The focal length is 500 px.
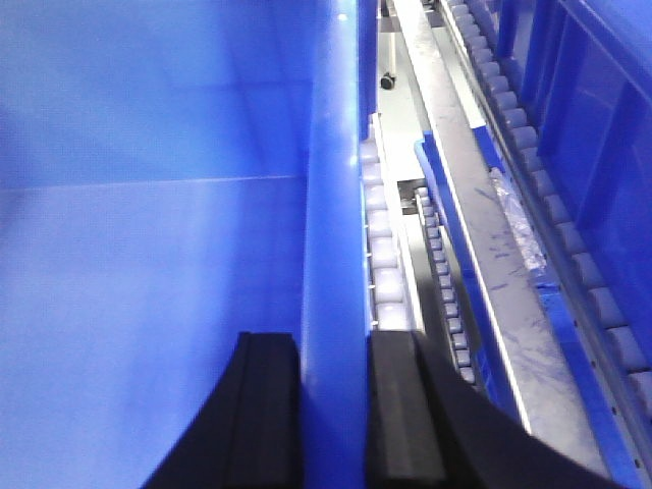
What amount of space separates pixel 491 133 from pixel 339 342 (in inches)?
18.94

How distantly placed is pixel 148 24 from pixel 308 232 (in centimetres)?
17.4

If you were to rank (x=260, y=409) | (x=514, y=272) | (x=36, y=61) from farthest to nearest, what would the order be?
1. (x=514, y=272)
2. (x=36, y=61)
3. (x=260, y=409)

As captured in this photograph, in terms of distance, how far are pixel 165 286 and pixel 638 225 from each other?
309 mm

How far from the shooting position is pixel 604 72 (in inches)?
13.18

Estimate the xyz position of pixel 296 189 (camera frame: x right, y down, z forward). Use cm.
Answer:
(-1.9, -2.7, 34.9)

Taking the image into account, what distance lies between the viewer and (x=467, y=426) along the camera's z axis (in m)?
0.077

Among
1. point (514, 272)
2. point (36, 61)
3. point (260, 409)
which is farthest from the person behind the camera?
point (514, 272)

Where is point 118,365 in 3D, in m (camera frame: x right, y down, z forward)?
(-0.116, 0.077, 0.286)

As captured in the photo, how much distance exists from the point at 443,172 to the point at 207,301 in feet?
0.836

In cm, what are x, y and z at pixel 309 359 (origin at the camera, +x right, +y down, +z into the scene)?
(-0.3, 2.7, 10.6)

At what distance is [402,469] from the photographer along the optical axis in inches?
2.92

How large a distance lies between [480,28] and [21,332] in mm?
642

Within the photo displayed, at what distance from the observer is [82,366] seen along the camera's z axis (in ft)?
0.950

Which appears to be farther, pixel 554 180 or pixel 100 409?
pixel 554 180

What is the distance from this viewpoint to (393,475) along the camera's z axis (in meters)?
0.073

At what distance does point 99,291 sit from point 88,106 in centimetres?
11.2

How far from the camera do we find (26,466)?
25.8 cm

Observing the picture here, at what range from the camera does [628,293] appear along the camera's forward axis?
36.3 cm

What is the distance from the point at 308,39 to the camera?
264 millimetres

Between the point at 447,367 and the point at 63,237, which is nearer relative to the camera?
the point at 447,367

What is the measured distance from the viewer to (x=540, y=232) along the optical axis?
0.439 m

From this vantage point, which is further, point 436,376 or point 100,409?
point 100,409
